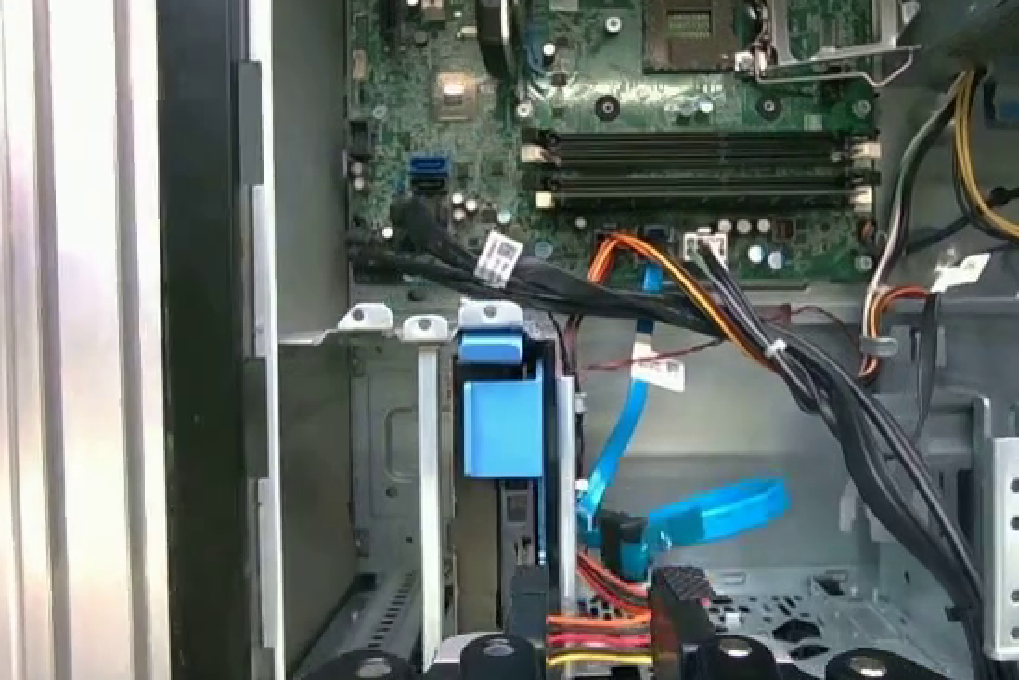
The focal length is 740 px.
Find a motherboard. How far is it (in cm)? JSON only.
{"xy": [574, 39], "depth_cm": 34.0}
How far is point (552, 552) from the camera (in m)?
0.214
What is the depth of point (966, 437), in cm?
34.7
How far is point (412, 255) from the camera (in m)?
0.290
